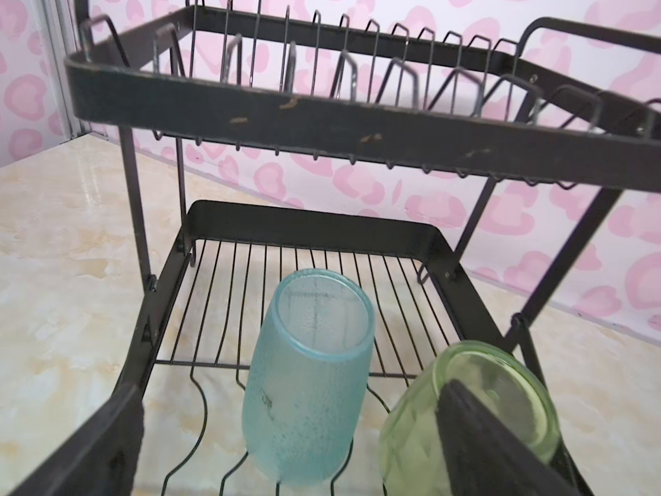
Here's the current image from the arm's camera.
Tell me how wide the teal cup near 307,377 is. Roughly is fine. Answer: 7 cm
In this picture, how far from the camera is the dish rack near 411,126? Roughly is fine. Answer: 12 cm
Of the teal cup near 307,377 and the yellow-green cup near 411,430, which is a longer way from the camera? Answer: The yellow-green cup
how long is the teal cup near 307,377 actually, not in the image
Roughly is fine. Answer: 13 cm
